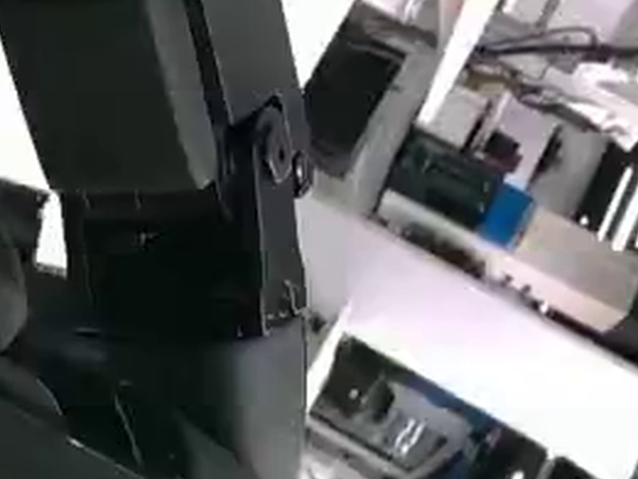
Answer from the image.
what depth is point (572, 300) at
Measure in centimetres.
Point (572, 300) sits about 550.2cm away.
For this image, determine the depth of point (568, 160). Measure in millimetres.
5615mm, roughly.
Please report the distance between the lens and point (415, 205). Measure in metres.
Approximately 5.249m.
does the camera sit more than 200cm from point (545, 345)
yes
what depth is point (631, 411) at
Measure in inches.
Point (631, 411) sits about 124.7in away.
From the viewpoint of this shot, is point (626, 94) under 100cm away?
no
